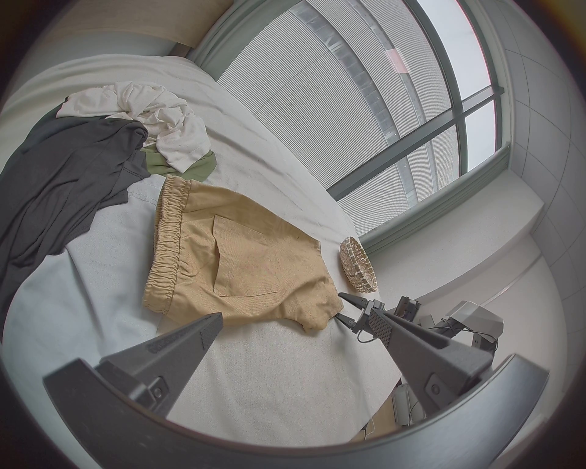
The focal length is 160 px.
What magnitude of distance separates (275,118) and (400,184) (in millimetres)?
1322

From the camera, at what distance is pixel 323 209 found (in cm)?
88.9

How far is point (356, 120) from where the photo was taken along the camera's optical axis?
1.018 metres

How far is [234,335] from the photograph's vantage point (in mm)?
197

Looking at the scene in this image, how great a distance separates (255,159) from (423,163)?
5.357 feet

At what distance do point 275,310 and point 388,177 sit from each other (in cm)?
156.2

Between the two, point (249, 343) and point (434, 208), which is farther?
point (434, 208)

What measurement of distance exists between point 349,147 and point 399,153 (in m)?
0.451

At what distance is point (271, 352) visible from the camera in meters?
0.225

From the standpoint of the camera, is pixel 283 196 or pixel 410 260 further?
pixel 410 260

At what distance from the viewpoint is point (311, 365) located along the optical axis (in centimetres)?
26.6

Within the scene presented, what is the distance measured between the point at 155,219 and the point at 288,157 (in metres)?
0.884

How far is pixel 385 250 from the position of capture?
189.1cm

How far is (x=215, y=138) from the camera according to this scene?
38.2 centimetres

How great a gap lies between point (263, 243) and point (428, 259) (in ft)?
6.817

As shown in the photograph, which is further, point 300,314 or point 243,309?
point 300,314

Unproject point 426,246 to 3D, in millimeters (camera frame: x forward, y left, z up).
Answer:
(1558, -1642, -146)

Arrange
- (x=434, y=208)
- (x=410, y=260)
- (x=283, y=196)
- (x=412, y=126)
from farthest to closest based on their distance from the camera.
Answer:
1. (x=410, y=260)
2. (x=434, y=208)
3. (x=412, y=126)
4. (x=283, y=196)

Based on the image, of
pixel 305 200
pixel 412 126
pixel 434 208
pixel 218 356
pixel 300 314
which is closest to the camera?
pixel 218 356

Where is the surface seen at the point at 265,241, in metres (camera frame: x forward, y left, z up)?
(0.323, 0.056, -0.014)

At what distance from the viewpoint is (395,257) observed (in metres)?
1.775

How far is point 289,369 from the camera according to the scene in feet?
0.746

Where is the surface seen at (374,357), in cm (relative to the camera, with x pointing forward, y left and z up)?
(47.8, -32.4, -48.4)
